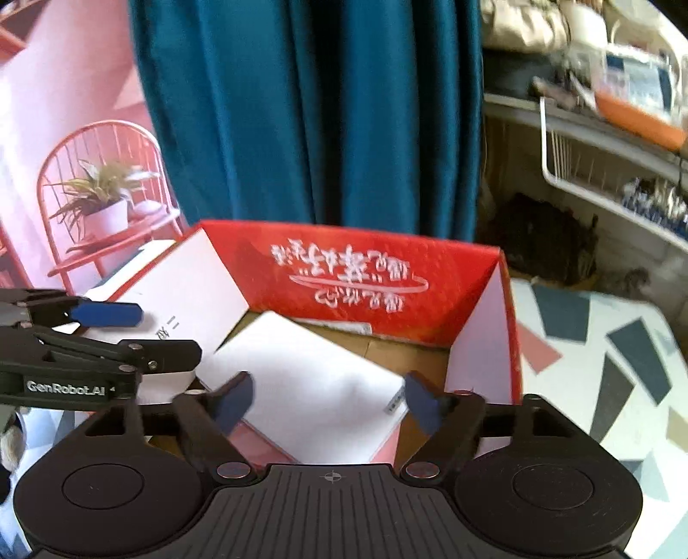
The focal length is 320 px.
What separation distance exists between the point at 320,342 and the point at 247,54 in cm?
34.7

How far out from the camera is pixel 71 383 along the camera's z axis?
94mm

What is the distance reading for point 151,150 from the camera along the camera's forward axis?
0.728 metres

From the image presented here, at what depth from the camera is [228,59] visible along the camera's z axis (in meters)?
0.296

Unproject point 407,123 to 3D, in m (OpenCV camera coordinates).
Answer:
(0.096, -0.216, 0.341)

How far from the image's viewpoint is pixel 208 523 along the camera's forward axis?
0.133 ft

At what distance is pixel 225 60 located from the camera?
11.72 inches

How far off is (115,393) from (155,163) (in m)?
0.870

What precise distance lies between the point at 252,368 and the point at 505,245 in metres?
0.648

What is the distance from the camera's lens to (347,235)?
0.270 metres

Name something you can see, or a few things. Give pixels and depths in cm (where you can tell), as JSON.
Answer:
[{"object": "box", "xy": [473, 310], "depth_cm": 26.3}, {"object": "slab", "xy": [310, 387], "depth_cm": 25.4}, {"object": "patterned table", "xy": [602, 366]}]

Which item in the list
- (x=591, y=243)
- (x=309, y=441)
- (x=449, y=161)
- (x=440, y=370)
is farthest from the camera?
(x=591, y=243)

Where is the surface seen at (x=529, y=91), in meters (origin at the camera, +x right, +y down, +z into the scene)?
(0.332, -0.347, 0.369)

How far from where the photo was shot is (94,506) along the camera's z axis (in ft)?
0.119

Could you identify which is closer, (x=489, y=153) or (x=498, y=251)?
(x=498, y=251)

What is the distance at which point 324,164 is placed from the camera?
43.6 cm

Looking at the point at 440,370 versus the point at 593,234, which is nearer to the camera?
the point at 440,370

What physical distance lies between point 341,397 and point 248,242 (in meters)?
0.176
